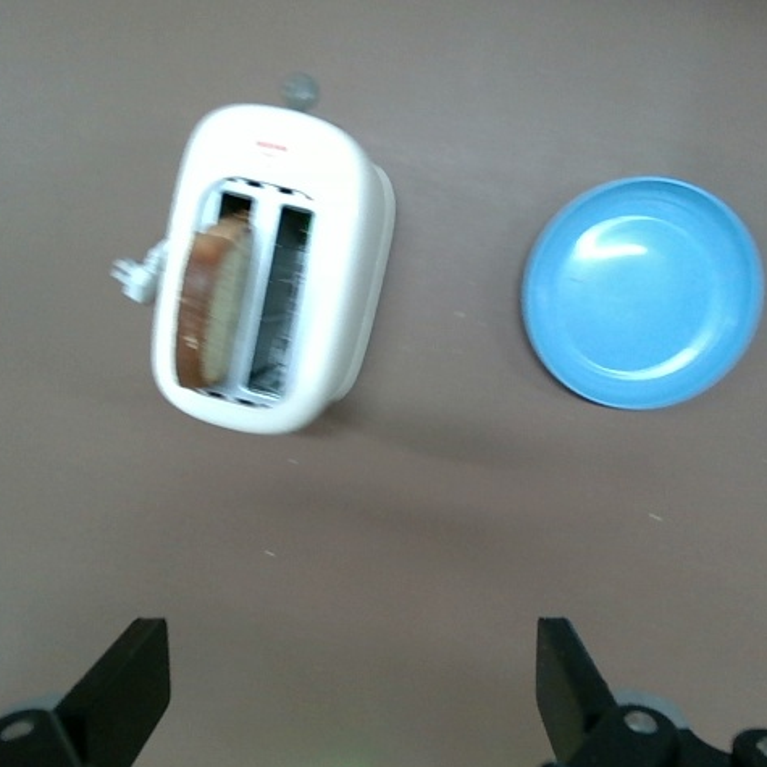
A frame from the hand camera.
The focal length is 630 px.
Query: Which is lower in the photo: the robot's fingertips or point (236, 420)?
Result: the robot's fingertips
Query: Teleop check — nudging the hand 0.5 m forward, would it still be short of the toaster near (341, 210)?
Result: no
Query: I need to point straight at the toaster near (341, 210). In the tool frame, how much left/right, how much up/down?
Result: left 2.5 cm, up 16.1 cm
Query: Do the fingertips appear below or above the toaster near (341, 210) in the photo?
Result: below
